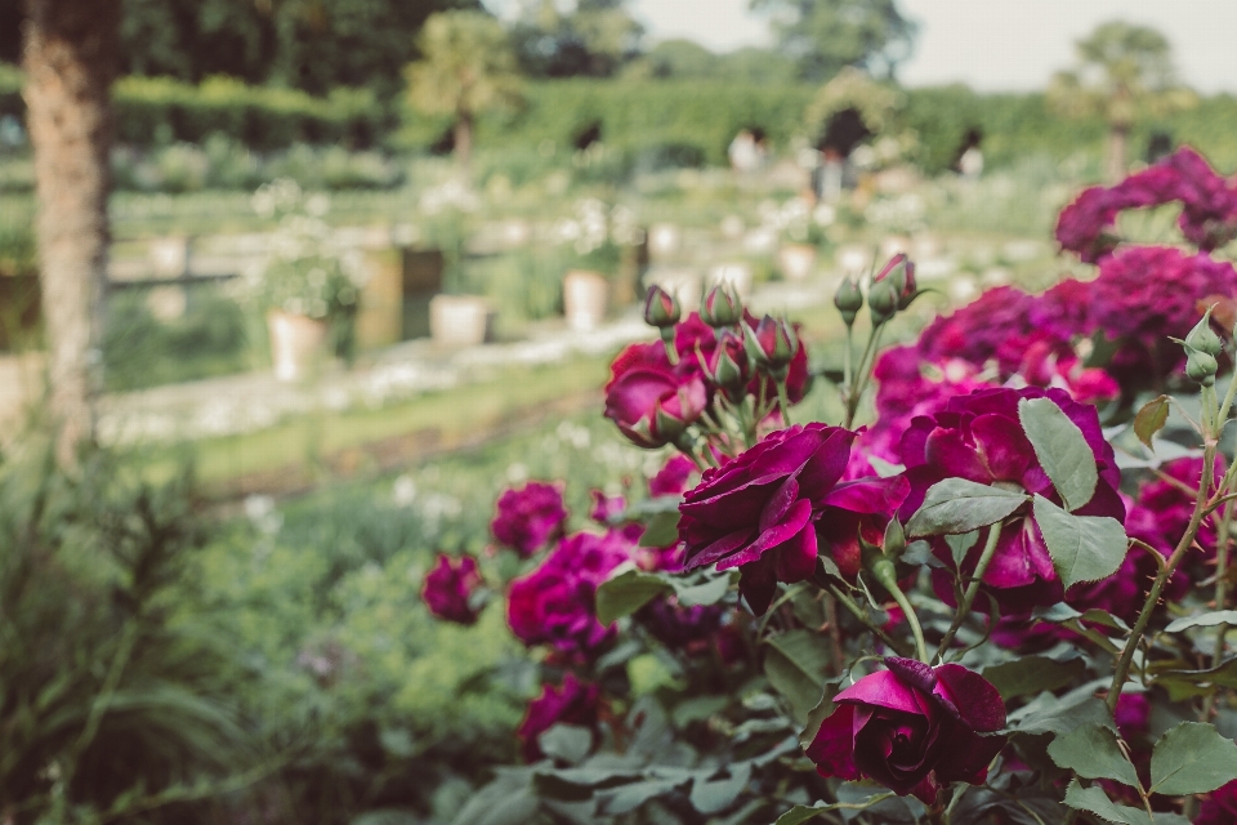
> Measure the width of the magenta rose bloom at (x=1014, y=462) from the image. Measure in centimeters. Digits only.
8.9
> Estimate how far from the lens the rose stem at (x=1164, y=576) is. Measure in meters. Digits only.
0.608
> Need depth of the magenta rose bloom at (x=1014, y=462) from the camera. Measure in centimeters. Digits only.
63.9
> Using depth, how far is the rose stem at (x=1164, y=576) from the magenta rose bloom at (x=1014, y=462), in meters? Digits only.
0.072
